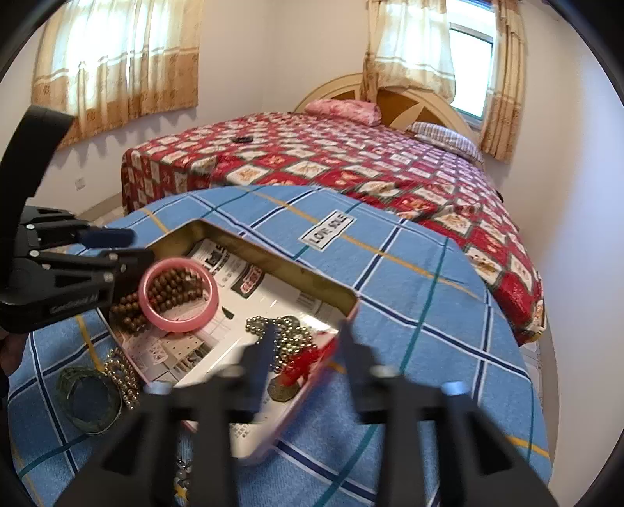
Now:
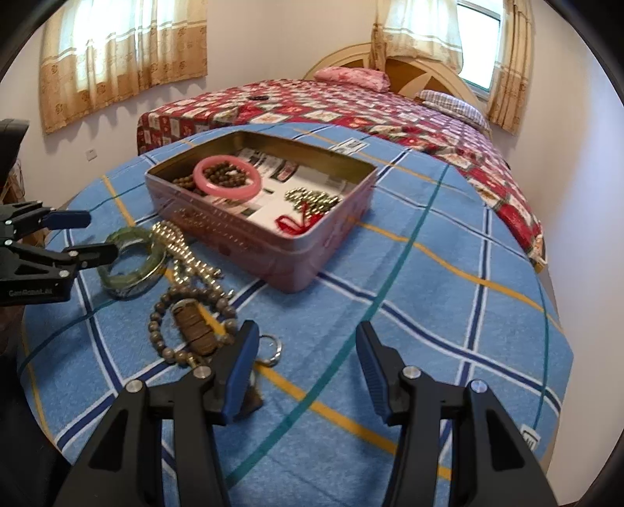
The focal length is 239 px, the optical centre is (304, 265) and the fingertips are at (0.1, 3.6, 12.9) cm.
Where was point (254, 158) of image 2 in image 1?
[216, 254]
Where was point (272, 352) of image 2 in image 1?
out of view
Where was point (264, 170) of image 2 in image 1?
[226, 275]
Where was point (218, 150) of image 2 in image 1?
[176, 240]
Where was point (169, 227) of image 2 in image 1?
[122, 361]
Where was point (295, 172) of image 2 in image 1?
[261, 282]
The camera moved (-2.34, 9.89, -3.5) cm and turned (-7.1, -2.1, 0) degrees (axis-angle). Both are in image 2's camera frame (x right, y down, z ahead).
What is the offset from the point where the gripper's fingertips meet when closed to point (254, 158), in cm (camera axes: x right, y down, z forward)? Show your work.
Match in image 1: (216, 254)
Lens distortion: too large to triangulate
Estimated depth ≈ 29.2 cm
Right of the camera ≈ -6.6 cm
Down from the camera ≈ -14.4 cm
From the fingertips = (right, down, depth) - fingertips = (-6.6, -14.4, 29.2) - (0.1, 3.6, 12.9) = (-6.7, -18.0, 16.3) cm
Is that point where the fingertips would close? no
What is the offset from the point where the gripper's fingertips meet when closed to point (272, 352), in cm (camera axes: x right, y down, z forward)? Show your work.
Match in image 1: out of view, so can't triangulate
Estimated depth ≈ 13.4 cm
Right of the camera ≈ -1.9 cm
Down from the camera ≈ 5.1 cm
From the fingertips = (right, down, depth) - fingertips = (-1.9, 5.1, 13.4) - (0.1, 3.6, 12.9) = (-2.0, 1.5, 0.5) cm
Is that point where the fingertips would close? maybe
